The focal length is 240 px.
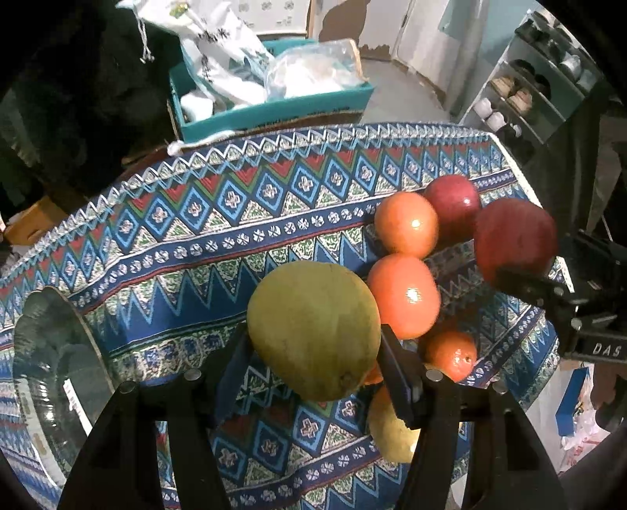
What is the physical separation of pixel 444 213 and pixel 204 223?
0.734 ft

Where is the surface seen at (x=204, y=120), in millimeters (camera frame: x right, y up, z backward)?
(-150, 201, -267)

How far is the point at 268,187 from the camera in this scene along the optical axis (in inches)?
8.67

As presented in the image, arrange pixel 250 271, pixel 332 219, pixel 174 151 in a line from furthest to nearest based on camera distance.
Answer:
pixel 174 151 → pixel 332 219 → pixel 250 271

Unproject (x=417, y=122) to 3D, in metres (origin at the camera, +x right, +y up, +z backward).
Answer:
(0.152, 0.204, -0.279)

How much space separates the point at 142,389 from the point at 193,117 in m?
0.417

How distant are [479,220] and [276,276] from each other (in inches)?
5.78

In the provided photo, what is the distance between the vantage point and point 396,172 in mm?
259

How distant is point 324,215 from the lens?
0.226 metres

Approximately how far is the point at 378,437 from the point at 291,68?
500mm

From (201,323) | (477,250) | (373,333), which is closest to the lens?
(373,333)

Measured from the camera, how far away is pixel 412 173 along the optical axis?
26.5cm

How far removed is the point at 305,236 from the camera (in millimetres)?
215

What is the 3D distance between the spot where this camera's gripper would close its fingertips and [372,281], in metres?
0.062

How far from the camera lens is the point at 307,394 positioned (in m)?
0.091

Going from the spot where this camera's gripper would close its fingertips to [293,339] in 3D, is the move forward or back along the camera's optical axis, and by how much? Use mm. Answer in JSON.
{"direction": "back", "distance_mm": 42}

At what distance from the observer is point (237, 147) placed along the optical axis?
216 mm

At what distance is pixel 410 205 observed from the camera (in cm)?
18.0

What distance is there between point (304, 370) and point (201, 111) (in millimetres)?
425

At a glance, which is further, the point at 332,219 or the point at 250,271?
the point at 332,219

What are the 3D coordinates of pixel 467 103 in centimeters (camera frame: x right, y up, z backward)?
(81.4, 84.0, -84.6)

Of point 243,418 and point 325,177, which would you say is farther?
point 325,177

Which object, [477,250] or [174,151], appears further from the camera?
[174,151]

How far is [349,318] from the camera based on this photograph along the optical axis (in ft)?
0.301

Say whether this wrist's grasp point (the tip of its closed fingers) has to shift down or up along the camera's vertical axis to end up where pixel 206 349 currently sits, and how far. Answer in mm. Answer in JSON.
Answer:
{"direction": "down", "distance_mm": 27}

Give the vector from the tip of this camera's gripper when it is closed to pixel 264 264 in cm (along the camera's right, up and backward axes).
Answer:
(-3.9, 3.5, -6.8)

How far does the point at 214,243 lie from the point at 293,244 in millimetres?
69
